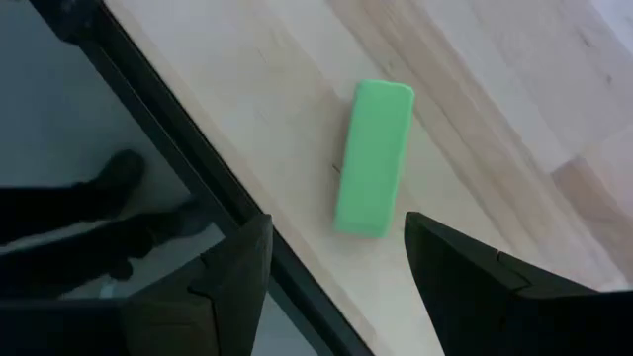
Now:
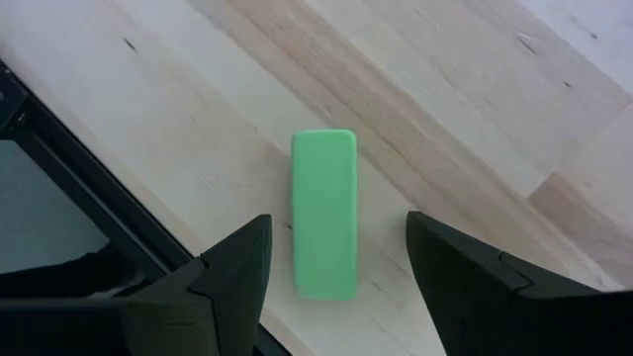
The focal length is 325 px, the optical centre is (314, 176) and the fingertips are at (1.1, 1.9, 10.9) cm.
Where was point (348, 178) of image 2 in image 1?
[401, 130]
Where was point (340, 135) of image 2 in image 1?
[401, 91]
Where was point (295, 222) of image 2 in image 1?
[344, 165]
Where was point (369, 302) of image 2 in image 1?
[394, 244]
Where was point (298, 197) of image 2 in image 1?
[351, 143]
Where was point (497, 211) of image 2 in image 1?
[522, 180]
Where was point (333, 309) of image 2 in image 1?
[361, 245]
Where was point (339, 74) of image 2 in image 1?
[407, 35]
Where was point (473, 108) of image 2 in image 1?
[520, 86]
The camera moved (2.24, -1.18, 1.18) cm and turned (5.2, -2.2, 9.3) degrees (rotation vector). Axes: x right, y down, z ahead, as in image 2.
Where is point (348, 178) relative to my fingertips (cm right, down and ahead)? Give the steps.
In image 1: (401, 130)
Lens distortion: small
Corrected for the turn = (401, 130) rotated by (-5.2, 2.2, -9.3) degrees = (407, 145)
Disparity in x = 407 - 348 = 59 px
Pixels from centre = 407 - 314 = 93 px
Depth = (focal length * move right - pixels from centre * move ahead) / disparity = (325 * 2.24 - 93 * 1.18) / 59 = (728 - 109.74) / 59 = 618.26 / 59 = 10.5 cm
Right of the camera = (x - centre x) * depth / focal length = (348 - 314) * 10.5 / 325 = 1.1 cm
Down from the camera = (y - centre y) * depth / focal length = (178 - 176) * 10.5 / 325 = 0.1 cm
Offset = (right, down, depth) - fingertips = (1.1, 0.1, 10.5) - (1.1, 1.9, 10.9) = (0.0, -1.8, -0.4) cm
Would closing now pinch that exact spot? no
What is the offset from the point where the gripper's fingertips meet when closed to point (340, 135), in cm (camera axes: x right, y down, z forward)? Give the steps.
In image 1: (401, 91)
Lens distortion: small
Corrected for the turn = (401, 91) rotated by (-5.2, 2.2, -9.3) degrees = (400, 107)
Disparity in x = 400 - 340 = 60 px
Pixels from centre = 400 - 314 = 86 px
Depth = (focal length * move right - pixels from centre * move ahead) / disparity = (325 * 2.24 - 86 * 1.18) / 60 = (728 - 101.48) / 60 = 626.52 / 60 = 10.4 cm
Right of the camera = (x - centre x) * depth / focal length = (340 - 314) * 10.4 / 325 = 0.8 cm
Down from the camera = (y - centre y) * depth / focal length = (135 - 176) * 10.4 / 325 = -1.3 cm
Offset = (right, down, depth) - fingertips = (0.8, -1.3, 10.4) - (1.1, 1.9, 10.9) = (-0.3, -3.2, -0.5) cm
Would closing now pinch that exact spot? no
